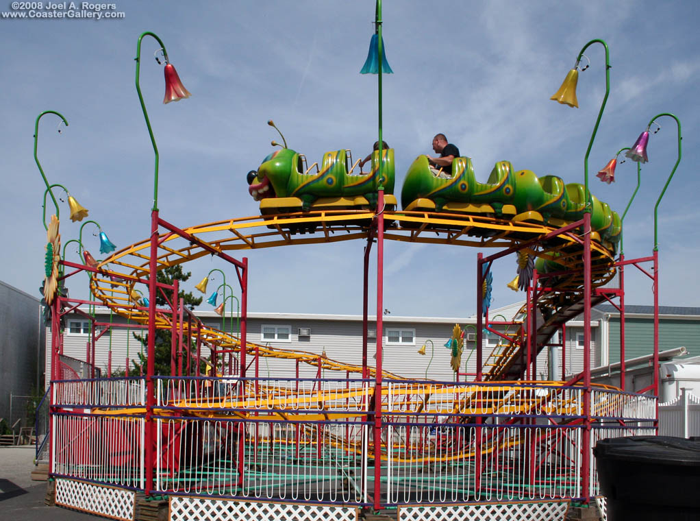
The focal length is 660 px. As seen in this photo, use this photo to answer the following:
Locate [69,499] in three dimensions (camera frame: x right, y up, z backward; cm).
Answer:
(-460, -392, -1076)

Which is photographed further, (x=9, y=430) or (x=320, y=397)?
(x=9, y=430)

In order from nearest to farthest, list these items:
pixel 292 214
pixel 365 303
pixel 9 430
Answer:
1. pixel 292 214
2. pixel 365 303
3. pixel 9 430

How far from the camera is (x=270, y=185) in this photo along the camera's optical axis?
1125 cm

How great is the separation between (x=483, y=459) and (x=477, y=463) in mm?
4252

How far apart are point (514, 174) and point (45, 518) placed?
930 centimetres

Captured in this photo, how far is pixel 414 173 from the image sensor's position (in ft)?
36.0

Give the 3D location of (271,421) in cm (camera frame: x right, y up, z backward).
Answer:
(-109, -224, -910)

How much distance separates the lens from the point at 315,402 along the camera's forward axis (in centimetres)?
1160

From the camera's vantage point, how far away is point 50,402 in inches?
457

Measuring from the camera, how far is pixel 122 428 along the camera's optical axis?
396 inches

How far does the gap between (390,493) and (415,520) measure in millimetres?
485

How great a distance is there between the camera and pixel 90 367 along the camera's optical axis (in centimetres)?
1658

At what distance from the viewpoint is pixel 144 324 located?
70.4ft

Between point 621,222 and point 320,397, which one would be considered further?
point 621,222

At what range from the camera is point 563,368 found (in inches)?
692

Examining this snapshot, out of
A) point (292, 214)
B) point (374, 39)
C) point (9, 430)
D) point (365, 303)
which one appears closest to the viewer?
point (374, 39)

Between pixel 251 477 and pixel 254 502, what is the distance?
276cm

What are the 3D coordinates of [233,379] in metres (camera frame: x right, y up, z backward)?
(-1.64, -1.67, -9.24)

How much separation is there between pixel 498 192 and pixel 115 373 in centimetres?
2380

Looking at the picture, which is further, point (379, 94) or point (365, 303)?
point (365, 303)

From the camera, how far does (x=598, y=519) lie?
9555 mm

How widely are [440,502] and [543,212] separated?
5355mm
